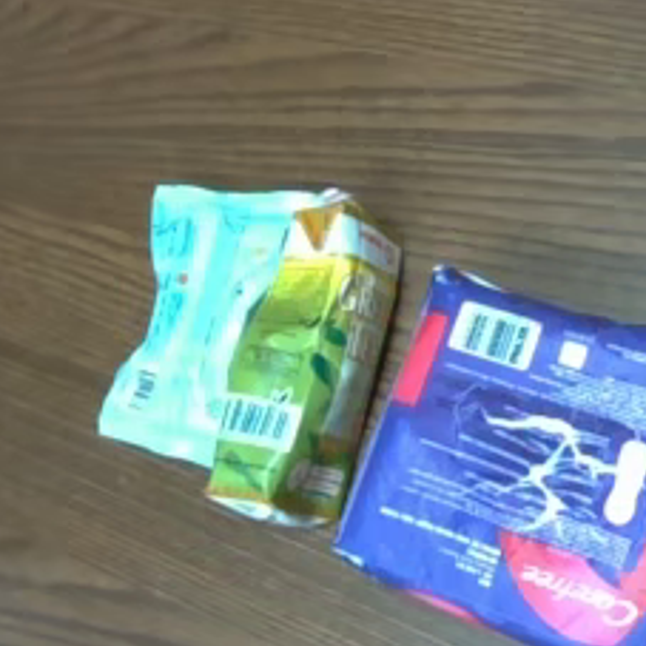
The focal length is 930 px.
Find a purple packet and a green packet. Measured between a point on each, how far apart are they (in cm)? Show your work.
Purple packet: pixel (567, 419), depth ≈ 32.8 cm
Green packet: pixel (314, 331), depth ≈ 37.8 cm
Gap in the image plane ≈ 10.1 cm
Depth gap = 37.8 - 32.8 = 5.0 cm
Total distance = √(gap in the image plane² + depth gap²) = √(10.1² + 5.0²) = 11.3 cm
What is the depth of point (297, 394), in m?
0.374
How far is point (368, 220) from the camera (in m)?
0.397
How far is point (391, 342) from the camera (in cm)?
42.2
